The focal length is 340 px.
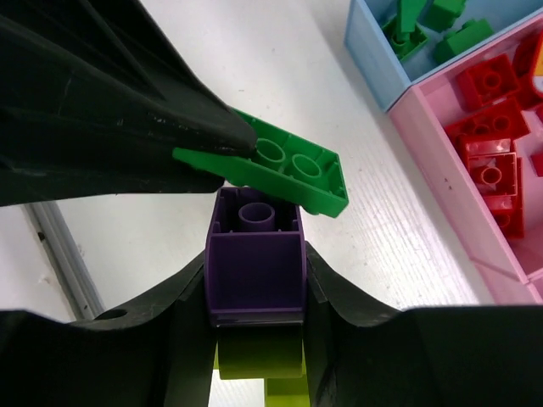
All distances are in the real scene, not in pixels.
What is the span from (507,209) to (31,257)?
42.5 cm

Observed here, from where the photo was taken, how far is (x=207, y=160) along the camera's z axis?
0.110 meters

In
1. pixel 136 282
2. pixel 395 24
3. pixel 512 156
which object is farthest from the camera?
pixel 136 282

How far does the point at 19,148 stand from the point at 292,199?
79mm

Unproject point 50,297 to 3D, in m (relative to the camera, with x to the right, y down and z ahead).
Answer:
(-0.222, 0.091, 0.330)

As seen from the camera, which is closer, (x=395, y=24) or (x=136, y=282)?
(x=395, y=24)

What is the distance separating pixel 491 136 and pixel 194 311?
0.833 feet

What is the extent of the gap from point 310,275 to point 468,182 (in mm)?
166

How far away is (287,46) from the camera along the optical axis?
299mm

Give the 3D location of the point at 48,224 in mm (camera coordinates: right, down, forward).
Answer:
(-224, 18, 330)

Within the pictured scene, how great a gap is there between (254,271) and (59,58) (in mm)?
77

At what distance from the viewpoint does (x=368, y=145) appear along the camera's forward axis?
0.294 meters

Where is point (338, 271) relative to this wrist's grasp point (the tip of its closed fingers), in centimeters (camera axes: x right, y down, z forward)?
(6.4, 4.0, 15.2)

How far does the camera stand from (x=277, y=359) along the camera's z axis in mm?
117

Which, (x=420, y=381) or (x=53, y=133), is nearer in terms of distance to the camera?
(x=420, y=381)

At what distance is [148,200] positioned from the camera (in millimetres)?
318

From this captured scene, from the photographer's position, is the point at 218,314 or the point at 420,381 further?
the point at 218,314

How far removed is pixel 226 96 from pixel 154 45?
0.205 meters

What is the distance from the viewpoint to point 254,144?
4.51 inches

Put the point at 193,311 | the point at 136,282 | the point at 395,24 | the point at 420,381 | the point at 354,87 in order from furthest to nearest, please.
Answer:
the point at 136,282 > the point at 354,87 > the point at 395,24 > the point at 193,311 > the point at 420,381

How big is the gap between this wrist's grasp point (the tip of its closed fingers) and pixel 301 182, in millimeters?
46

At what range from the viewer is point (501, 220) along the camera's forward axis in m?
0.262

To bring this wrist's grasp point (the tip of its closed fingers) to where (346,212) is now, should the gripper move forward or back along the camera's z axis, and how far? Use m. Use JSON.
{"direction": "forward", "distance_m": 0.149}

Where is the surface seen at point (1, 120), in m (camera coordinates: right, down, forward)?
(-0.062, -0.020, 0.076)

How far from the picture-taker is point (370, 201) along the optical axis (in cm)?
29.6

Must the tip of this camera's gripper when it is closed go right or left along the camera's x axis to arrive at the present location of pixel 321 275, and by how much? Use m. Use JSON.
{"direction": "right", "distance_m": 0.020}

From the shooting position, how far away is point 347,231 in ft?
0.980
